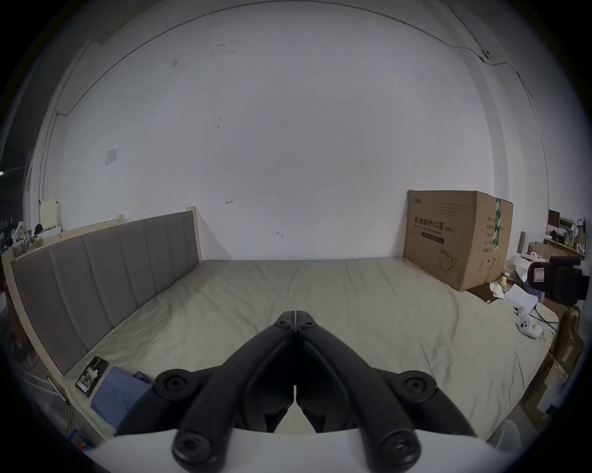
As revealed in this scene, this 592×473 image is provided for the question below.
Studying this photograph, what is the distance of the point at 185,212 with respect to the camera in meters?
0.955

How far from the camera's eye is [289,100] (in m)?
0.938

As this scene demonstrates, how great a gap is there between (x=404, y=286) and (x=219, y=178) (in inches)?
48.99

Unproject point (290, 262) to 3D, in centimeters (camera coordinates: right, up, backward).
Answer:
(-3.6, -16.0, -108.1)

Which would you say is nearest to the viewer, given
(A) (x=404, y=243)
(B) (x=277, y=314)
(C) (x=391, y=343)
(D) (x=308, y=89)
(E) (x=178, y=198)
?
(C) (x=391, y=343)

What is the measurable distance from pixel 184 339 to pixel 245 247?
0.785 m

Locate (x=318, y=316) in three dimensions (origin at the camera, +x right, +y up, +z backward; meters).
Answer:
(0.075, -0.271, -0.559)

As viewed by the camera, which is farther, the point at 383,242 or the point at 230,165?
the point at 383,242

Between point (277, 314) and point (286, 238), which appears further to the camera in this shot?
point (286, 238)

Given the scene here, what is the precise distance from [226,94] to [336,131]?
2.729ft

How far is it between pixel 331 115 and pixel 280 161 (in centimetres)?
47.6

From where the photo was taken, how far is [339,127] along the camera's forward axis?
987mm

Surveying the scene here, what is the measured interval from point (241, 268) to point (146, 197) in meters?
1.017

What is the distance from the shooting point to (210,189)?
1.058m

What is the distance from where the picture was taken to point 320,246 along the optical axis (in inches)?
45.51

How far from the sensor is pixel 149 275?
0.601 meters

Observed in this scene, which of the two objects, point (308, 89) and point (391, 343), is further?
point (308, 89)

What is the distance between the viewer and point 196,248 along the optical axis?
3.498ft

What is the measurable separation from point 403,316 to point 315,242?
73.7cm

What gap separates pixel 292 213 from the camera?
43.58 inches

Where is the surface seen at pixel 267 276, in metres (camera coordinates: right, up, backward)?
(-0.147, -0.205, -0.881)

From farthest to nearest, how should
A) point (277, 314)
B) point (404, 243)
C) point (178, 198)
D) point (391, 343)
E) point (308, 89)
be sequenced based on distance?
point (404, 243)
point (178, 198)
point (308, 89)
point (277, 314)
point (391, 343)

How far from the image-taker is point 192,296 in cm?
64.8
